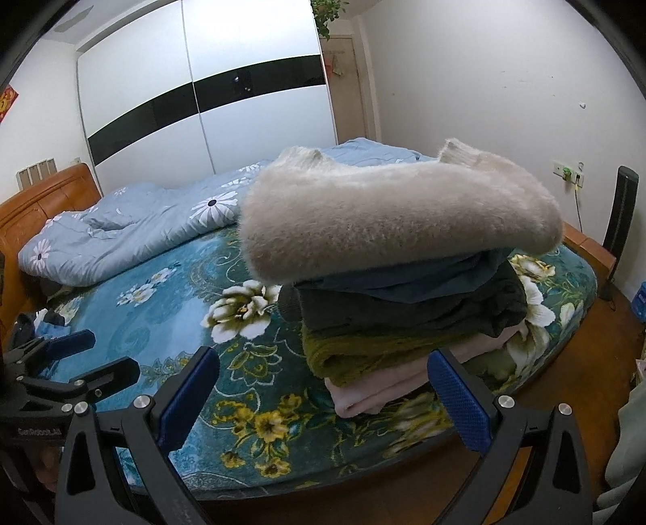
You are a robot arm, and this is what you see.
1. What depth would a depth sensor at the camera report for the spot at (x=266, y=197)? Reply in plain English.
By my estimate, the spot at (x=266, y=197) is 7.4 inches from the camera.
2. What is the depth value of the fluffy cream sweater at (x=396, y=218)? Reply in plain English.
The fluffy cream sweater at (x=396, y=218) has a depth from the camera of 6.5 inches.
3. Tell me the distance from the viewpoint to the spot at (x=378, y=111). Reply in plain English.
The scene depth at the spot at (x=378, y=111) is 118.7 inches.
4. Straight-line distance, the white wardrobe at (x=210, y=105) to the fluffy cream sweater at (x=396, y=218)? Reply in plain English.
The segment joining the white wardrobe at (x=210, y=105) and the fluffy cream sweater at (x=396, y=218) has a length of 79.4 inches.
